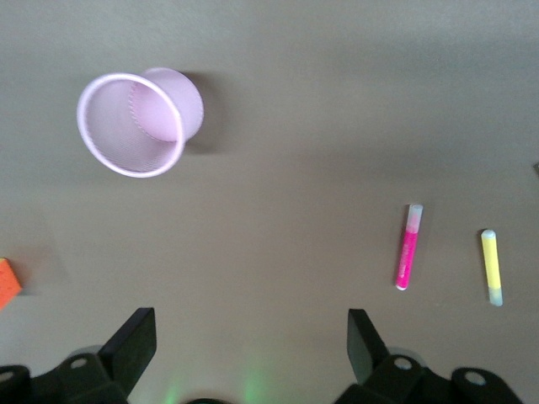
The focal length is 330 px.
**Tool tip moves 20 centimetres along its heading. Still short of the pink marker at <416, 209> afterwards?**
Yes

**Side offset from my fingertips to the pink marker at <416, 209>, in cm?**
18.8 centimetres to the right

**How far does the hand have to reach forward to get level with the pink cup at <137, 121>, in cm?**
20.2 centimetres

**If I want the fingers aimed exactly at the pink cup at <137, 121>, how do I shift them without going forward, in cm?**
13.6 centimetres to the left; 13.7 centimetres up

